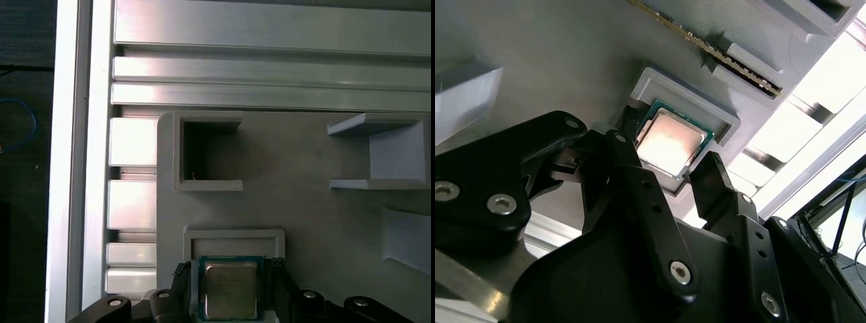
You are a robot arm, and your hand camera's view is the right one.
Along the viewing direction, how far away is the spot at (602, 64)?

13.9 cm

Distance of the grey tray at (563, 60) from the lens?

13.9 cm

Which is the far one, the cpu at (672, 139) or the spot at (854, 283)?

the spot at (854, 283)

Of the two, the spot at (766, 160) and the spot at (844, 32), which one is farther back?

the spot at (766, 160)

Depth to the spot at (752, 147), please.

16.8 cm

Is the spot at (836, 260) less than 200 cm from the camera?

yes

Checking: how far is the spot at (509, 43) from my camera right now?

13.6 cm

